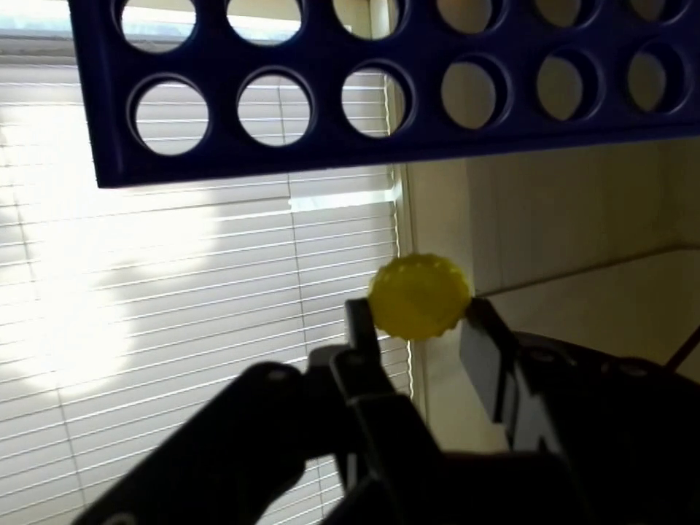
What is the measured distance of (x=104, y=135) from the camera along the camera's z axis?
16.8cm

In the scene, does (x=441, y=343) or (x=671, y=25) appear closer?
(x=671, y=25)

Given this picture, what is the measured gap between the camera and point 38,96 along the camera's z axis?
0.56 m

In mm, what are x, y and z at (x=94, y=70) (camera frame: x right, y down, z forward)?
(-80, -61, 165)

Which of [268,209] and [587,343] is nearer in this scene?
[268,209]

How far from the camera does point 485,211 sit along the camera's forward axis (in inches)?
35.23

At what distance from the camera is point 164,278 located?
65.0cm

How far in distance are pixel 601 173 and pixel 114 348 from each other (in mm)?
910

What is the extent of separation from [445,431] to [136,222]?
58.3cm

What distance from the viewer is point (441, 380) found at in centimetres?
87.1

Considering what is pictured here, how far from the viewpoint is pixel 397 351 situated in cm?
84.0

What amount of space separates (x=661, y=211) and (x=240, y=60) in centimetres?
118.5

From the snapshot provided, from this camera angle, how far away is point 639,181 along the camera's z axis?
1.10m

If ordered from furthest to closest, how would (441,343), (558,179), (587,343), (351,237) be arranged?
(587,343)
(558,179)
(441,343)
(351,237)

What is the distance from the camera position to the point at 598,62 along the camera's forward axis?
0.20 meters

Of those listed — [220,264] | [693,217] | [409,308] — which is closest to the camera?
[409,308]

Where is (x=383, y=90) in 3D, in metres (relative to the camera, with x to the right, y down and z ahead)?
(0.048, -0.255, 0.795)

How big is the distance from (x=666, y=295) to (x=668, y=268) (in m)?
0.06

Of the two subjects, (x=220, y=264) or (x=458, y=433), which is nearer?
(x=220, y=264)

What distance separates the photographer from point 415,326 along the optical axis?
0.17 metres

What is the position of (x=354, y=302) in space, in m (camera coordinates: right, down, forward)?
(0.001, 0.012, 0.159)

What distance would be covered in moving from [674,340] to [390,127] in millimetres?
837

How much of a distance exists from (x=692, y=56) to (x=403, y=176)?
0.61 metres
